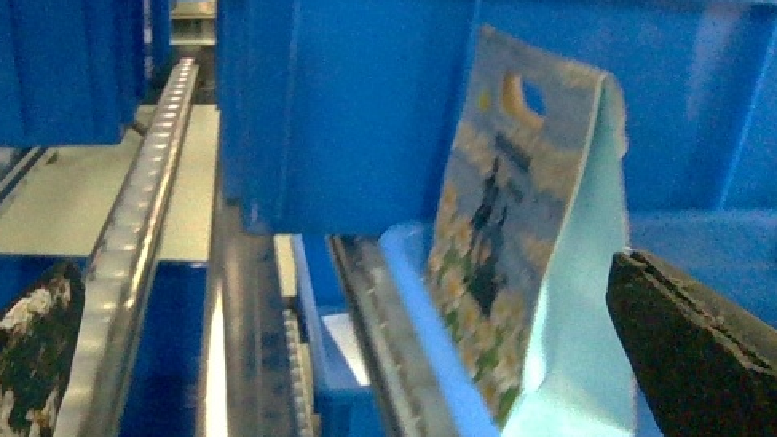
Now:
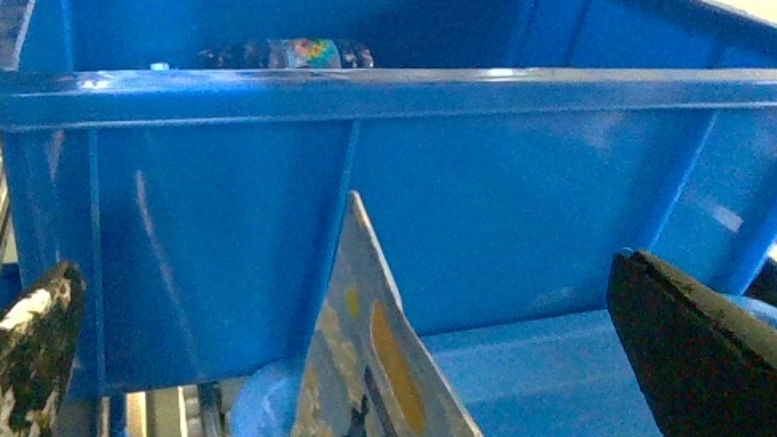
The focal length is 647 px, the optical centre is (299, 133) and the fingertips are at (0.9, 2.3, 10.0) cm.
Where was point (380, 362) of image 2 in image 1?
[508, 117]
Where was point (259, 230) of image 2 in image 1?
[405, 86]
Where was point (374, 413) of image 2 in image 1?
[503, 161]
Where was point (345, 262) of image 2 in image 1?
[474, 77]
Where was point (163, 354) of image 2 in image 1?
[328, 199]
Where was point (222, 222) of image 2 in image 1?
[380, 75]
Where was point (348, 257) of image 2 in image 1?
[477, 69]
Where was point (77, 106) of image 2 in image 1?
out of view
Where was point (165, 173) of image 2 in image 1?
[343, 24]
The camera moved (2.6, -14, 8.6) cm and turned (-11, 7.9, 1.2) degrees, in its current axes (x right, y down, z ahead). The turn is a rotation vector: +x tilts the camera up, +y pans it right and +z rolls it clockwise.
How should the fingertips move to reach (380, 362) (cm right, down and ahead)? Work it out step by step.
In image 1: (508, 117)
Lens distortion: small
Corrected for the turn = (508, 117) rotated by (11, -7.9, -1.2) degrees = (415, -10)
Parallax in y = -10 − 362 = -372 px
Pixels from centre = -10 − 133 = -143 px
Depth = (focal length × move down − pixels from centre × move ahead) ÷ parallax = (647 × (-14) − (-143) × 8.6) ÷ (-372) = (-9058 − (-1229.8)) ÷ (-372) = -7828.2 ÷ (-372) = 21.0 cm
Right of the camera = (x − centre x) × depth ÷ focal length = (380 − 299) × 21.0 ÷ 647 = 2.6 cm
Down from the camera = (y − centre y) × depth ÷ focal length = (362 − 133) × 21.0 ÷ 647 = 7.4 cm
From the fingertips = (right, down, depth) − fingertips = (2.6, 7.4, 21.0) − (0.9, 2.3, 10.0) = (1.7, 5.1, 11.0) cm
Would the fingertips close on that exact spot? no
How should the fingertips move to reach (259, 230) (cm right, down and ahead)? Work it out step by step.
In image 1: (405, 86)
Lens distortion: small
Corrected for the turn = (405, 86) rotated by (11, -7.9, -1.2) degrees = (314, -42)
Parallax in y = -42 − 230 = -272 px
Pixels from centre = -42 − 133 = -175 px
Depth = (focal length × move down − pixels from centre × move ahead) ÷ parallax = (647 × (-14) − (-175) × 8.6) ÷ (-272) = (-9058 − (-1505)) ÷ (-272) = -7553 ÷ (-272) = 27.8 cm
Right of the camera = (x − centre x) × depth ÷ focal length = (259 − 299) × 27.8 ÷ 647 = -1.7 cm
Down from the camera = (y − centre y) × depth ÷ focal length = (230 − 133) × 27.8 ÷ 647 = 4.2 cm
From the fingertips = (right, down, depth) − fingertips = (-1.7, 4.2, 27.8) − (0.9, 2.3, 10.0) = (-2.6, 1.9, 17.8) cm
Would the fingertips close on that exact spot? no
